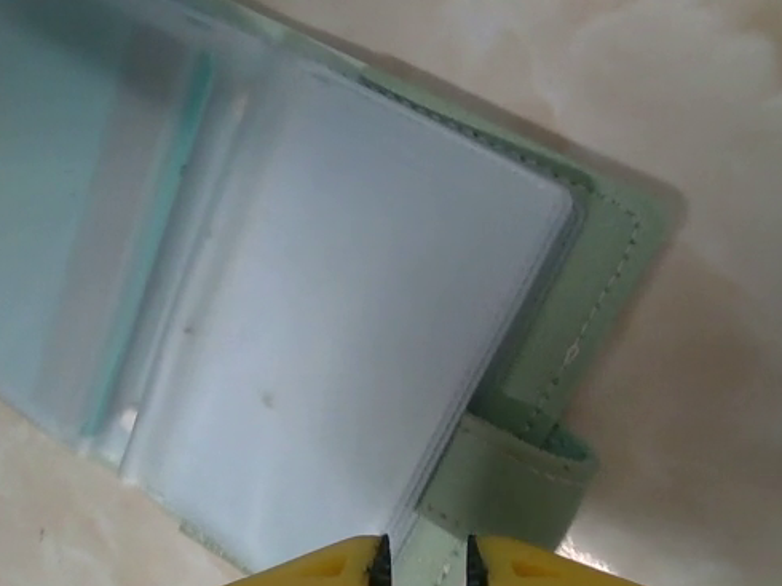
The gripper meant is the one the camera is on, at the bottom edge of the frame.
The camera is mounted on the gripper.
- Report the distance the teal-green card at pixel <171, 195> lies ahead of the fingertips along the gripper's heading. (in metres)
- approximately 0.054 m
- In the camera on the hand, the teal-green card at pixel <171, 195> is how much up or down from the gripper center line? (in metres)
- 0.042 m up
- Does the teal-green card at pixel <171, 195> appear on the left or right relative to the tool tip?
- left
